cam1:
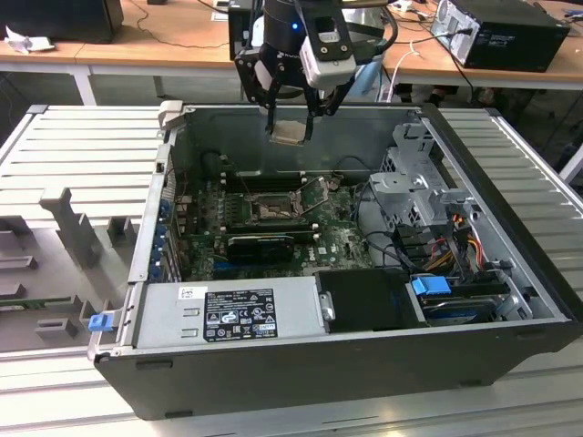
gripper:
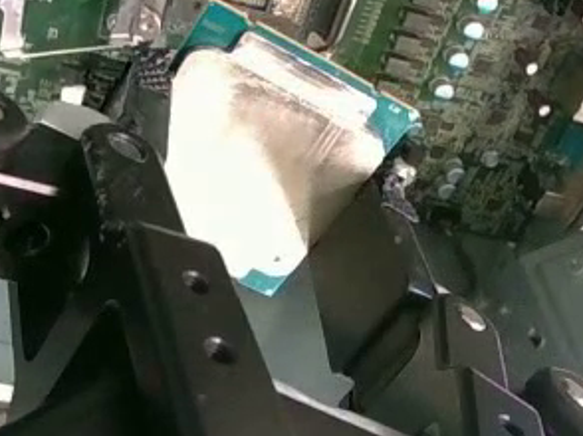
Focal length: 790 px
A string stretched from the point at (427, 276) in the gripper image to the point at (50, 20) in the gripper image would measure 0.235 m.
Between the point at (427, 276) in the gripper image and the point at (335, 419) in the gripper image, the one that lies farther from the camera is the point at (427, 276) in the gripper image.
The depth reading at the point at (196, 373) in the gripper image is 0.074 m.
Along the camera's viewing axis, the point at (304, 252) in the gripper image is 0.160 m out.
